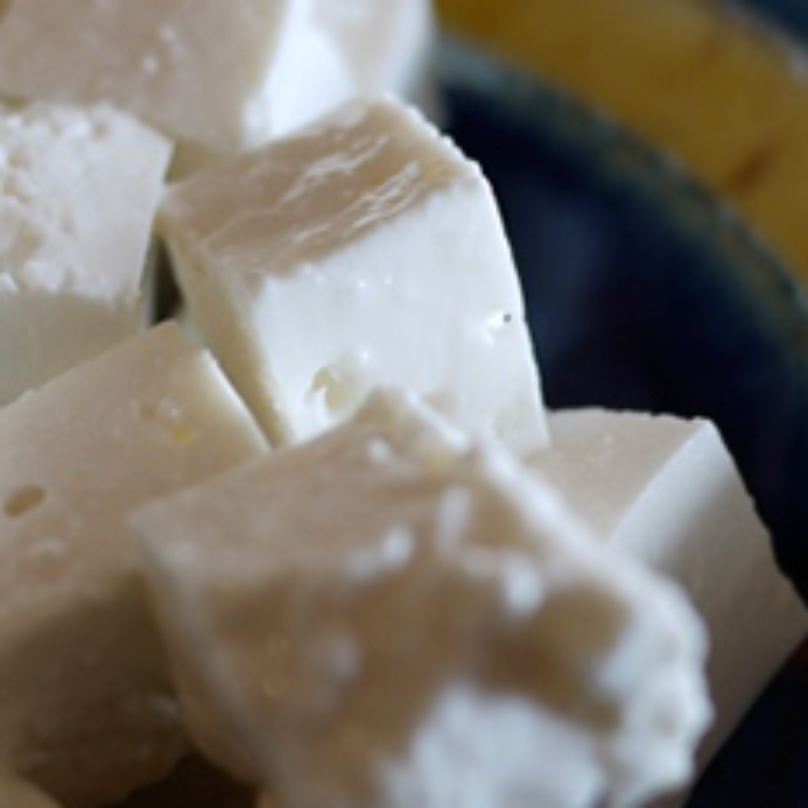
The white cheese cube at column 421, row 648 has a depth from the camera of five inches.
